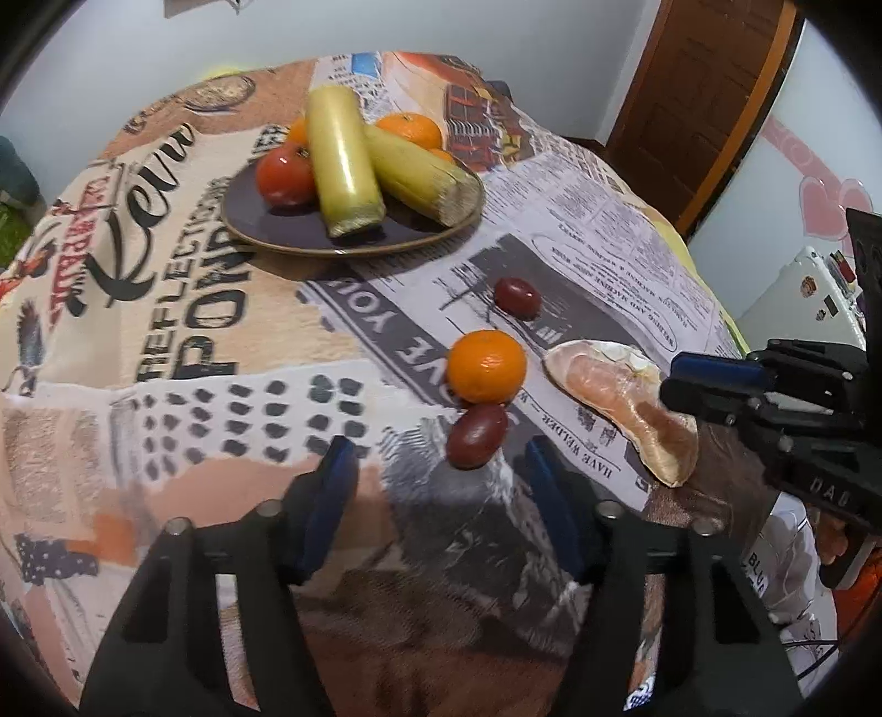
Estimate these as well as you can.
Which side should I shove the dark plate at x=283, y=230 from, right or left, so it slides out of the frame across the closer side edge?
Right

If the cloth at x=179, y=369 were pushed to the right in the image, would it end up nearer the photo's centre?
Yes

Where should a highlight box go to cover the dark plate at x=283, y=230, right or left?
Left

